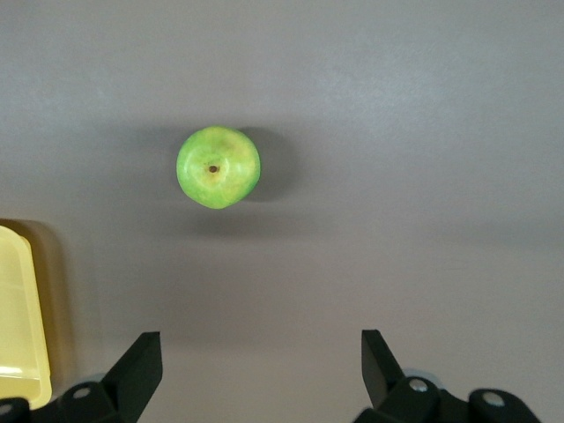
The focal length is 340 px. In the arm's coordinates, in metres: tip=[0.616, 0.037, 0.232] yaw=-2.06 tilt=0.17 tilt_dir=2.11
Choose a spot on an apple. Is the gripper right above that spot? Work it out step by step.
Apple: at (218, 163)
Going straight down, the gripper lands at: (290, 212)
Gap right in the picture ≈ -0.062 m
Gap up in the picture ≈ 0.063 m
Picture right, in the arm's axes = (cos(yaw), sin(yaw)) = (cos(-2.06), sin(-2.06)) = (-0.470, -0.883)
Picture up, in the arm's axes = (-sin(yaw), cos(yaw)) = (0.883, -0.470)
Move = gap right · picture right + gap up · picture up = -0.062 · (-0.470, -0.883) + 0.063 · (0.883, -0.470) = (0.085, 0.025) m
Goal = tip + move = (0.616, 0.037) + (0.085, 0.025) = (0.701, 0.062) m
Length of the move = √(0.085² + 0.025²) = 0.089 m
Lined up (within 0.02 m)? 0.089 ≥ 0.02, so no
